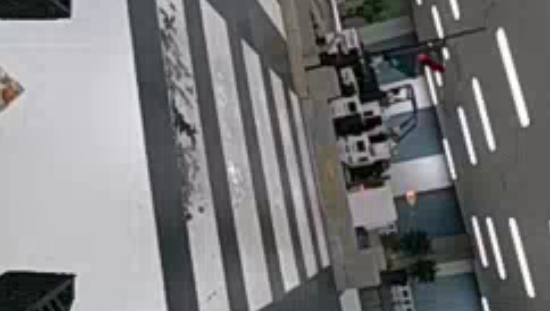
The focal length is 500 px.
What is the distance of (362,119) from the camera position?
9528 millimetres

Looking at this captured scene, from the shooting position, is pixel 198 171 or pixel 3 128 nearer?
pixel 3 128

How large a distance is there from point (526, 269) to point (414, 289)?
6.843 meters

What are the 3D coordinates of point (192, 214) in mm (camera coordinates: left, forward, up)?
(445, 2618, -314)

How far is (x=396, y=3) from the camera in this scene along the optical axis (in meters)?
14.538

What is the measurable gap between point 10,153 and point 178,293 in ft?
6.491

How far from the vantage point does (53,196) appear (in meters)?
0.472

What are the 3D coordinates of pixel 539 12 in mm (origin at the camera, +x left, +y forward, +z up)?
(-2590, 4903, 1408)

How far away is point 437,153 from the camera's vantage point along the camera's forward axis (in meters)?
14.676

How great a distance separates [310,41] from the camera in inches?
297.98

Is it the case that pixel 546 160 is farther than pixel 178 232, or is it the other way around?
pixel 546 160

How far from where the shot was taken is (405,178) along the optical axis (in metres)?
14.860

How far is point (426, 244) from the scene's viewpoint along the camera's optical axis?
1442.9 cm

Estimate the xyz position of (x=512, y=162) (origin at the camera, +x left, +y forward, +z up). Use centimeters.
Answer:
(-343.8, 731.5, -9.7)

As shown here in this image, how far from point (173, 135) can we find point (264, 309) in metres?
1.523

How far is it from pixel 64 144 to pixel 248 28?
4.407 meters

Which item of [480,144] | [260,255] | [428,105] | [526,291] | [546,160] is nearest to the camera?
[260,255]

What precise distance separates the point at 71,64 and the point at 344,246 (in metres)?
6.674

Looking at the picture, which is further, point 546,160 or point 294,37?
point 294,37

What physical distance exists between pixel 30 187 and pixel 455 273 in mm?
15031

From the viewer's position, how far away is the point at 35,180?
45.3 centimetres

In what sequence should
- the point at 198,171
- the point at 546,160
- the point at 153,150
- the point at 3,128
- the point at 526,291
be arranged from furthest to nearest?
the point at 526,291 → the point at 546,160 → the point at 198,171 → the point at 153,150 → the point at 3,128

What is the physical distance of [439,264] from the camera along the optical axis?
46.820 feet
